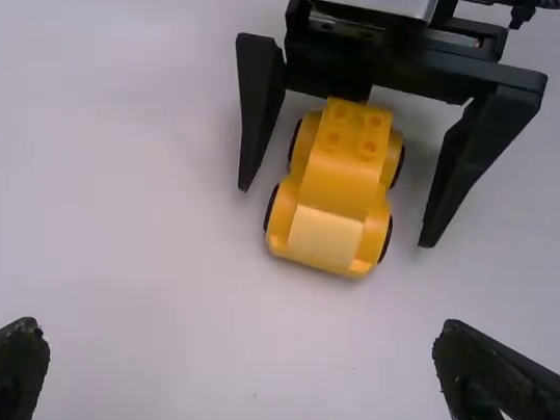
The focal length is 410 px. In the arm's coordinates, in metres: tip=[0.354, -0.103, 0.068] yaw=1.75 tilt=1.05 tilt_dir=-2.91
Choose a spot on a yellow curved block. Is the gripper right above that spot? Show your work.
Yellow curved block: at (329, 217)
Going straight down, the gripper lands at: (260, 400)
Error right in the image ~ 0.038 m
Error up in the image ~ 0.072 m
Image right, in the arm's axes = (cos(yaw), sin(yaw)) = (cos(1.75), sin(1.75)) = (-0.178, 0.984)
Image up, in the arm's axes = (-sin(yaw), cos(yaw)) = (-0.984, -0.178)
Move = error right * image right + error up * image up = 0.038 * (-0.178, 0.984) + 0.072 * (-0.984, -0.178) = (-0.078, 0.025) m
Goal = tip + move = (0.354, -0.103) + (-0.078, 0.025) = (0.276, -0.078) m
Length of the move = sqrt((-0.078)**2 + 0.025**2) = 0.082 m
Lined up (within 0.02 m)? 0.082 >= 0.02, so no
